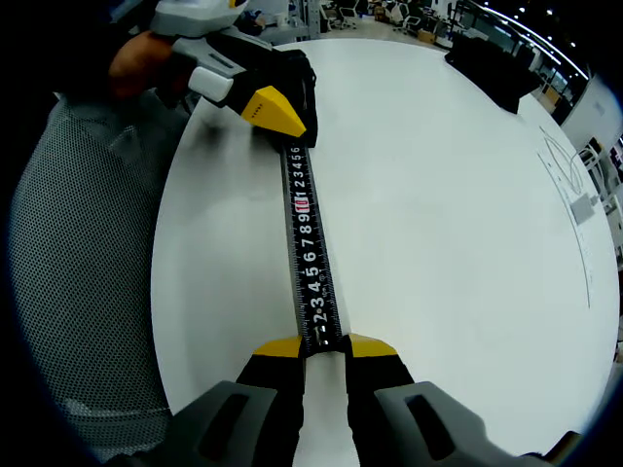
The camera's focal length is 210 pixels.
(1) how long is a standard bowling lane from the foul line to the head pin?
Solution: it's 60 feet, or about 18.3 metres.
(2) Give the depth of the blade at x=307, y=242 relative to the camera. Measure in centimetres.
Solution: 13.4 cm
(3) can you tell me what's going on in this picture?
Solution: a black measuring tape with white numbers is stretched out between two yellow-tipped grippers over a white table.
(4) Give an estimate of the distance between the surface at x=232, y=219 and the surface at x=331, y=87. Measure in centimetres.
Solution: 21.9 cm
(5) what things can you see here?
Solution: a black measuring tape, yellow-tipped grippers, a mesh chair, a thin cable
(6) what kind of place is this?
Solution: an office or workshop space
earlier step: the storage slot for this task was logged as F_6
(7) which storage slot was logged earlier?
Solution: F_6
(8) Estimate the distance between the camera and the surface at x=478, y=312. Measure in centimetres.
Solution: 11.9 cm
